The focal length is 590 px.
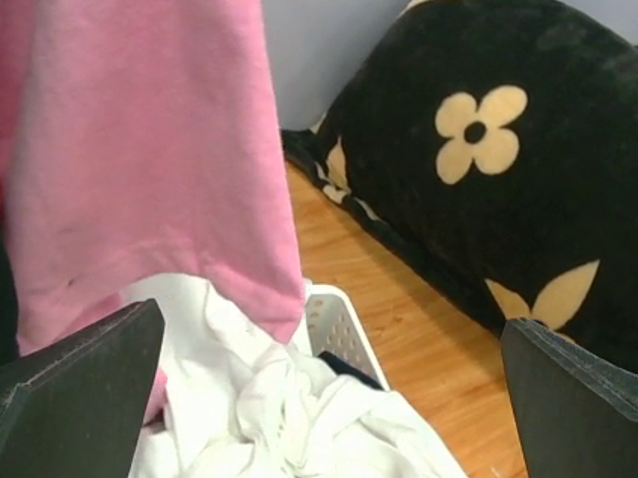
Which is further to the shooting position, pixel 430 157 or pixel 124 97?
pixel 430 157

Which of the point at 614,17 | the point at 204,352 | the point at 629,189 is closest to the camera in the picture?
the point at 204,352

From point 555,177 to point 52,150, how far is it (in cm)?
46.9

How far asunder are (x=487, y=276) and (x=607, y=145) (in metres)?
0.179

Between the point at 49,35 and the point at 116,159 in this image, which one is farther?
the point at 116,159

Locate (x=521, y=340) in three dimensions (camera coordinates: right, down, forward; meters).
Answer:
(0.047, 0.023, 0.134)

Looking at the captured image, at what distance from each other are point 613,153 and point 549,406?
1.628ft

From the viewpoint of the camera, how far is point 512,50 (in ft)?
2.056

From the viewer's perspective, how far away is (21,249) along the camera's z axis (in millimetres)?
258

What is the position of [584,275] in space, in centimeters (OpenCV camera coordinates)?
(24.9, 3.4, 54.3)

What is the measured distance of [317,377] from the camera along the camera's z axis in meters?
0.433

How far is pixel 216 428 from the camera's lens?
0.362 m

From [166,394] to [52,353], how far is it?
0.857ft

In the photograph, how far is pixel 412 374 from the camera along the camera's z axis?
0.608 meters

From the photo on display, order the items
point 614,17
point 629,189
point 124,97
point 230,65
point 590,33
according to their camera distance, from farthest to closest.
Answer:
1. point 614,17
2. point 590,33
3. point 629,189
4. point 124,97
5. point 230,65

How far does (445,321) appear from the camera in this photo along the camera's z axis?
27.04 inches

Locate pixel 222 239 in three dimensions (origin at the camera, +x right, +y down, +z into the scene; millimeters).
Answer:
(-40, 0, 245)

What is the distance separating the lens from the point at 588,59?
59.3cm

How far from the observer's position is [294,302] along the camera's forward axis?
0.234m

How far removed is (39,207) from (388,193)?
0.513 m

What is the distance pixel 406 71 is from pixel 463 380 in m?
0.356

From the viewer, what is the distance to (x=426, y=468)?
1.224ft

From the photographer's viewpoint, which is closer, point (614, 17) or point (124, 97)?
point (124, 97)
